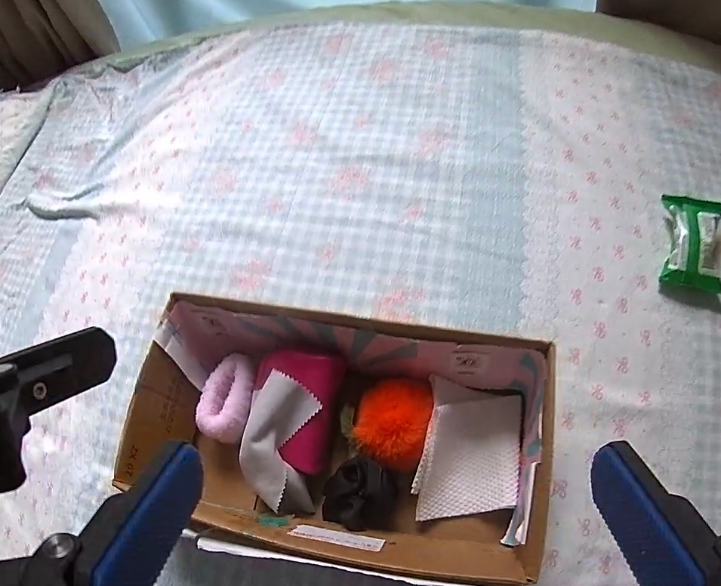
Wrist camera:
Say whether the bed @ <392, 177> sits closer to the lens than the grey cloth @ <268, 441> does.
No

Say whether the open cardboard box @ <362, 554> sits closer to the lens than the white textured cloth @ <468, 464> does.
Yes

Say whether the pink scrunchie @ <223, 403> sits closer to the lens than the black scrunchie @ <362, 494> does.
No

Say whether point <140, 210> sits closer to the lens than the magenta pouch @ <321, 377> does.
No

What's the distance to the orange pompom @ <392, 411> from the camera position? No need to be exact. Use a full sentence.
From the look of it, the orange pompom @ <392, 411> is 34 centimetres from the camera.

Which of the two, point <93, 348> or the green packet @ <692, 245>, is further from the camera? Use a full sentence.
Between point <93, 348> and the green packet @ <692, 245>, the more distant from the lens is the green packet @ <692, 245>.

